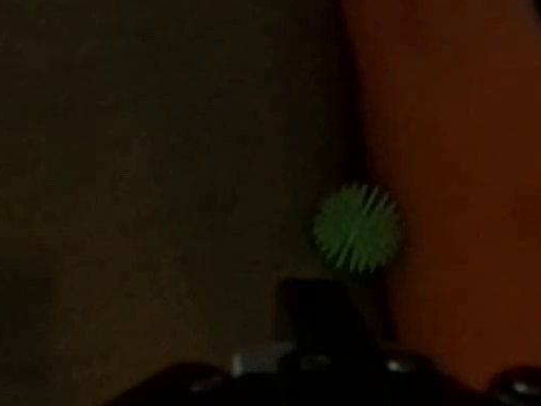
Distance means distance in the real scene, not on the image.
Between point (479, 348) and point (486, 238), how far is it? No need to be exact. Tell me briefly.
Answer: approx 4 cm
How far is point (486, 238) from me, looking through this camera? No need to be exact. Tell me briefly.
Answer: Around 28 cm.
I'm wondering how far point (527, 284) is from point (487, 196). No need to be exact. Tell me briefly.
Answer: About 3 cm apart.
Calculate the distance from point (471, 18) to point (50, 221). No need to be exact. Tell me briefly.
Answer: About 17 cm apart.
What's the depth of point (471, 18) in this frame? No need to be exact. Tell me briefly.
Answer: 30 cm or so.
